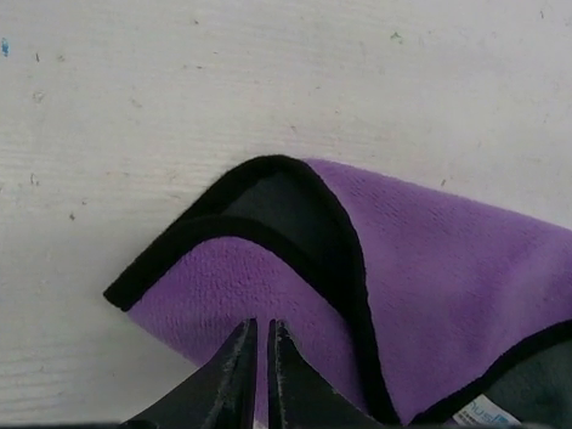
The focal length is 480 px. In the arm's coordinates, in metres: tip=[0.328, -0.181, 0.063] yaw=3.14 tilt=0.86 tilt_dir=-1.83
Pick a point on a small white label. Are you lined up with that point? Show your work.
Small white label: at (481, 412)
Going straight down, the gripper lands at: (240, 309)
Offset right in the picture ≈ 0.118 m
Offset up in the picture ≈ -0.055 m
Picture right, in the arm's axes = (cos(yaw), sin(yaw)) = (cos(3.14), sin(3.14)) = (-1.000, 0.002)
Picture up, in the arm's axes = (-sin(yaw), cos(yaw)) = (-0.002, -1.000)
Move = offset right × picture right + offset up × picture up = 0.118 × (-1.000, 0.002) + (-0.055) × (-0.002, -1.000) = (-0.118, 0.055) m
Target = tip + move = (0.328, -0.181) + (-0.118, 0.055) = (0.210, -0.126) m
Length of the move = √((-0.118)² + 0.055²) = 0.130 m
Lined up (within 0.02 m)? 0.130 ≥ 0.02, so no
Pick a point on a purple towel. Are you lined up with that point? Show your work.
Purple towel: at (432, 303)
Going straight down, the gripper lands at: (240, 309)
Offset right in the picture ≈ 0.090 m
Offset up in the picture ≈ -0.002 m
Picture right, in the arm's axes = (cos(yaw), sin(yaw)) = (cos(3.14), sin(3.14)) = (-1.000, 0.002)
Picture up, in the arm's axes = (-sin(yaw), cos(yaw)) = (-0.002, -1.000)
Move = offset right × picture right + offset up × picture up = 0.090 × (-1.000, 0.002) + (-0.002) × (-0.002, -1.000) = (-0.090, 0.002) m
Target = tip + move = (0.328, -0.181) + (-0.090, 0.002) = (0.238, -0.179) m
Length of the move = √((-0.090)² + 0.002²) = 0.090 m
Lined up (within 0.02 m)? 0.090 ≥ 0.02, so no
